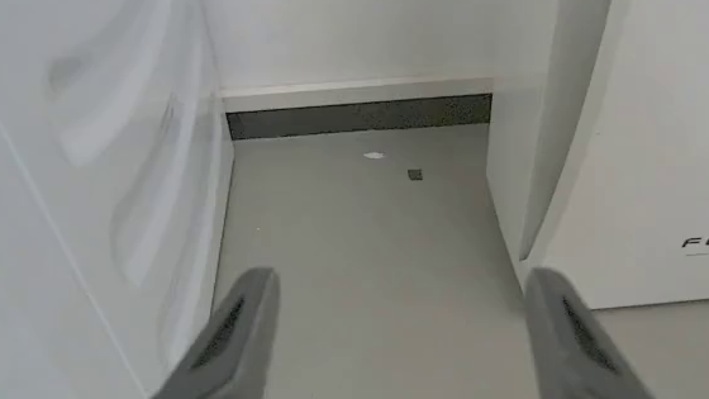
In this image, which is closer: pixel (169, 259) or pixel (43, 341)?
Pixel (43, 341)
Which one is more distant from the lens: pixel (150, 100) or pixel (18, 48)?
Pixel (150, 100)
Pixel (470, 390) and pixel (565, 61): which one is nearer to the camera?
Pixel (565, 61)
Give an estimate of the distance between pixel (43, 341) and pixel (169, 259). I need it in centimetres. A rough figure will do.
About 21 cm
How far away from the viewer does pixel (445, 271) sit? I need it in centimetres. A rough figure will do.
About 63 cm
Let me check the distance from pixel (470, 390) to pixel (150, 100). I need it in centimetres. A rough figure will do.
About 35 cm
